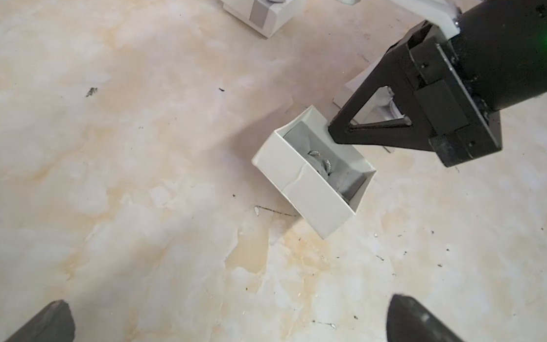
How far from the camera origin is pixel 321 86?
36.3 cm

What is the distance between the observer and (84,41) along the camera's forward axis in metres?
0.300

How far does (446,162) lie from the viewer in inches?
7.98

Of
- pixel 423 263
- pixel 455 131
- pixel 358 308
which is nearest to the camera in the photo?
pixel 455 131

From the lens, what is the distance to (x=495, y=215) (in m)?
0.343

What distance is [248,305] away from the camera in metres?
0.239

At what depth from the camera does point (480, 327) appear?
0.285 metres

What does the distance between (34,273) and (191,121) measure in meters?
0.161

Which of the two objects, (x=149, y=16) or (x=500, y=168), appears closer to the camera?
(x=149, y=16)

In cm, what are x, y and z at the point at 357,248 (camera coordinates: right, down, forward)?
(6.4, 5.6, 28.5)

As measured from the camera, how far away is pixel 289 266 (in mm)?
261

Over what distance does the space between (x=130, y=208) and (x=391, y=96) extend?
0.205 m

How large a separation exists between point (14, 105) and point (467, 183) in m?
0.423

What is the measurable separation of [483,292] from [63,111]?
0.374m

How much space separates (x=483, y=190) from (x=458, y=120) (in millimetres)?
202

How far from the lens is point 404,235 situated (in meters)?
0.304

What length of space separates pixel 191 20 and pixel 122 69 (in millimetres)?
107

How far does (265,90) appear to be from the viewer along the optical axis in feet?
1.108

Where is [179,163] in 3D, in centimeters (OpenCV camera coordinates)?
(-8.1, -0.7, 27.1)

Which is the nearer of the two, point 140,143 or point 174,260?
point 174,260

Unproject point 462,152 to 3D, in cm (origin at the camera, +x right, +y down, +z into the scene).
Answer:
(10.0, -1.1, 19.5)

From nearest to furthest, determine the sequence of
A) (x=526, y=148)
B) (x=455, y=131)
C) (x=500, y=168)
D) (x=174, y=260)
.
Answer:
1. (x=455, y=131)
2. (x=174, y=260)
3. (x=500, y=168)
4. (x=526, y=148)

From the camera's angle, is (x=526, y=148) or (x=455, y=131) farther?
(x=526, y=148)
